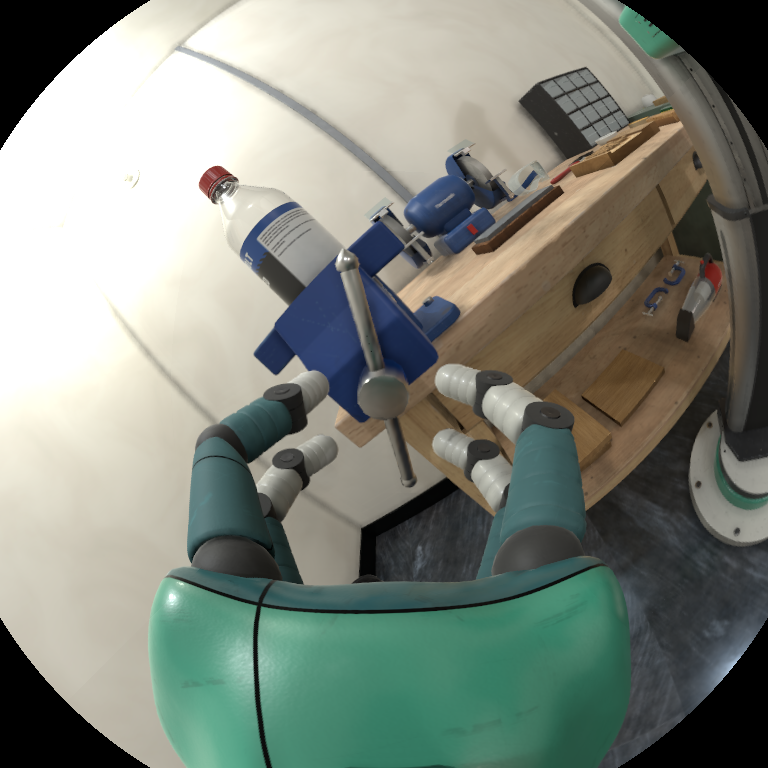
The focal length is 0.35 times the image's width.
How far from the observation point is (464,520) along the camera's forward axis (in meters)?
1.069

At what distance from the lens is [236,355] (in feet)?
3.122

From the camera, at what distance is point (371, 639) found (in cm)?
2.0

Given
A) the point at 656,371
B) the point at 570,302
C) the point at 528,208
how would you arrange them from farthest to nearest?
the point at 656,371
the point at 528,208
the point at 570,302

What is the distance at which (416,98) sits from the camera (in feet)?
1.866

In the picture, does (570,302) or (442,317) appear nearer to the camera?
(442,317)

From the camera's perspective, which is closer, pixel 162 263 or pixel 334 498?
pixel 162 263

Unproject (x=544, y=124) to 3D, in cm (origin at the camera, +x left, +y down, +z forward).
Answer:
(-59.9, -96.9, 54.3)

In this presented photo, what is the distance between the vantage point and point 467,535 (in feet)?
3.265

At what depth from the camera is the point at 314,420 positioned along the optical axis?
3.521 ft

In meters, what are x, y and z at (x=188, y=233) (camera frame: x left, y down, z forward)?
(0.755, -0.581, 0.740)

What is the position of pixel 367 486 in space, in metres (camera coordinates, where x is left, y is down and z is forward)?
(0.079, 0.488, 1.228)

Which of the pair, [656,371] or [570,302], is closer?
[570,302]

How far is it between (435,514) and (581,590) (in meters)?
1.368

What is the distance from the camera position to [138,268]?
30.14 inches

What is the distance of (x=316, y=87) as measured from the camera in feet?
1.744

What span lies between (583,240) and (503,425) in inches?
12.97

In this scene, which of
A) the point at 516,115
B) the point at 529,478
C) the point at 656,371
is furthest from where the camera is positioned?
the point at 516,115

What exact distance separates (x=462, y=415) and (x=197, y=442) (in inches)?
15.04

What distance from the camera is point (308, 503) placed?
1.214m

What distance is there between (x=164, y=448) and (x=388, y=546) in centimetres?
116.6

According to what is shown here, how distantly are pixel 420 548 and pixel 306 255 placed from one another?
1.296m

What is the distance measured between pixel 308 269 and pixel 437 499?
4.271ft
